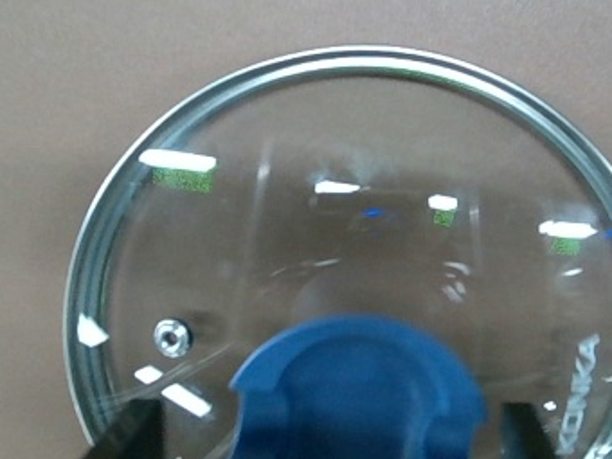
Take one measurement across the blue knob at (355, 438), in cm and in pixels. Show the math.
Physical span ≈ 5.4 cm
Edges: (234, 426), (472, 450)
Span in the image = √((472 - 234)² + (450 - 426)²) = 239 px
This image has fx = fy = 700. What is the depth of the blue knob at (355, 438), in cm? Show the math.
Distance = focal length · physical span / span in the image = 700 · 5.4 / 239 = 15.8 cm
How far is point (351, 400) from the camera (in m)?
0.159
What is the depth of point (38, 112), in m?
0.197
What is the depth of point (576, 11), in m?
0.192
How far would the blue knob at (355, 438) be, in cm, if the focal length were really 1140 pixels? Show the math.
Distance = focal length · physical span / span in the image = 1140 · 5.4 / 239 = 25.8 cm
